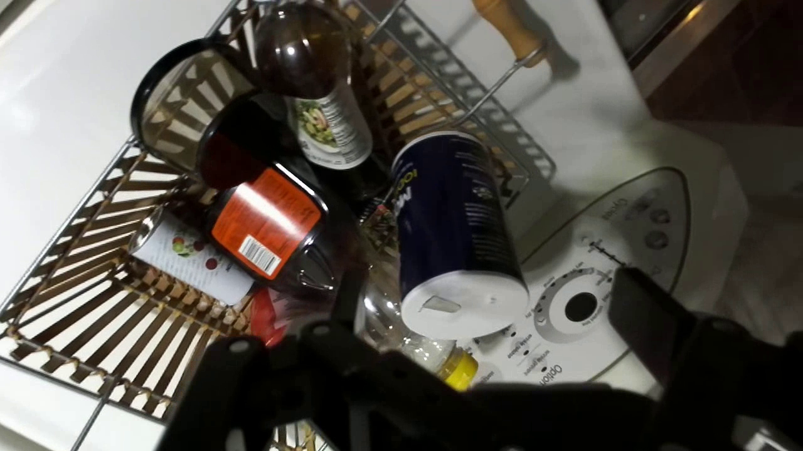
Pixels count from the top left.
From the viewpoint of this photo, the smooth navy canister near column 461, row 282 is 29 cm away.
The camera sees the label near column 268, row 217 at a depth of 34 cm.
To grasp the smooth navy canister near column 461, row 282, the gripper must open about 7 cm.
For the label near column 268, row 217, the width is 6 cm.
Of the rack near column 113, row 327 and the bottle near column 302, row 36, the more distant from the viewpoint is the rack.
